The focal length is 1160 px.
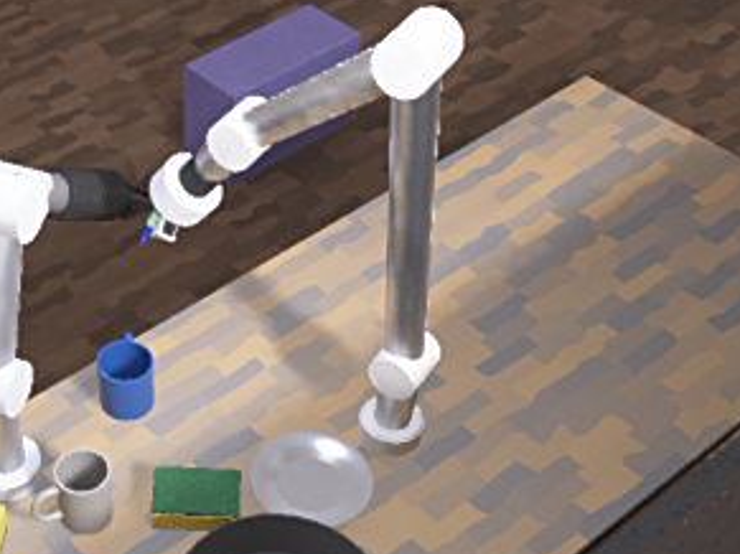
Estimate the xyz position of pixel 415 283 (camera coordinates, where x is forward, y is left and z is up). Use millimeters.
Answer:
(1312, -47, -7)

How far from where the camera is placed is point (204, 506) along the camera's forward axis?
4.405ft

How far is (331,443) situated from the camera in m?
1.467

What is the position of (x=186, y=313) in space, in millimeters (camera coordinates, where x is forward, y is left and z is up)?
(1622, 253, -49)

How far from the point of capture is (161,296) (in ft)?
9.284

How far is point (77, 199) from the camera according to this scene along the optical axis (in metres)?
1.492

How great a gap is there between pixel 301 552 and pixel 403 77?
1.828ft

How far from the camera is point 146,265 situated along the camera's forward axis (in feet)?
9.521

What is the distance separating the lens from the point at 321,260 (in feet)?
5.679

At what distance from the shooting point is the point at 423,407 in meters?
1.548

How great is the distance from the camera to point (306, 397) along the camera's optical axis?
1.536 metres

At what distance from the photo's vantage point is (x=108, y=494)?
1.313 metres

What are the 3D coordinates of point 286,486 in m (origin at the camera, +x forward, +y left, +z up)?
(1.423, 0.099, -0.256)
